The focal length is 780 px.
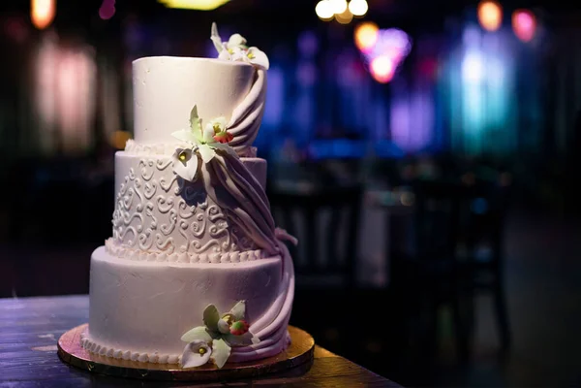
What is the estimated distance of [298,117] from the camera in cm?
1318

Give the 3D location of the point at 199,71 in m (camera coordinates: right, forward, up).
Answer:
(-0.24, 2.04, 0.32)

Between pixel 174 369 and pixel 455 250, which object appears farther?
pixel 455 250

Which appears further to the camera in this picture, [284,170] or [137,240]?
[284,170]

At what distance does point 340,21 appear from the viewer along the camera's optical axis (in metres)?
11.6

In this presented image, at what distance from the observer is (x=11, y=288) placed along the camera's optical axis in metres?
6.20

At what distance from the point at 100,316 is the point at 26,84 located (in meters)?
9.87

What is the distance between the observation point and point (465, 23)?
1325 cm

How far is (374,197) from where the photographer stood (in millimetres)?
5523

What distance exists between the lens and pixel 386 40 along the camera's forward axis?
504 inches

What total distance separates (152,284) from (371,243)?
3107 mm

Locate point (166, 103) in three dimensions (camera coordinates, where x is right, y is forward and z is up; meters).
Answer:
(-0.33, 2.06, 0.24)

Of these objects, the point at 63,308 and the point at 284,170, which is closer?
the point at 63,308

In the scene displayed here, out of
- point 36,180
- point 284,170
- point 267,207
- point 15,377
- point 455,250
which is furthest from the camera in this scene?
point 36,180

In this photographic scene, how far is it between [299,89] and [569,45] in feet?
14.6

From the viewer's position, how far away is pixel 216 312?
1.90 m

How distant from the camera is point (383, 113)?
13.8 metres

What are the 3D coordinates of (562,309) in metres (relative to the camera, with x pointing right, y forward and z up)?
(2.08, 5.93, -0.88)

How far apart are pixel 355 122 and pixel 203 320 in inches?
465

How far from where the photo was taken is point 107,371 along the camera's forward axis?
187 centimetres

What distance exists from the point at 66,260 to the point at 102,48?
4.46 metres

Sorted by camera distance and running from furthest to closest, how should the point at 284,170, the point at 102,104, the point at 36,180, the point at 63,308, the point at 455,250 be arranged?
the point at 102,104, the point at 36,180, the point at 284,170, the point at 455,250, the point at 63,308

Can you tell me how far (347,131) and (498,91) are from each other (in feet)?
10.5
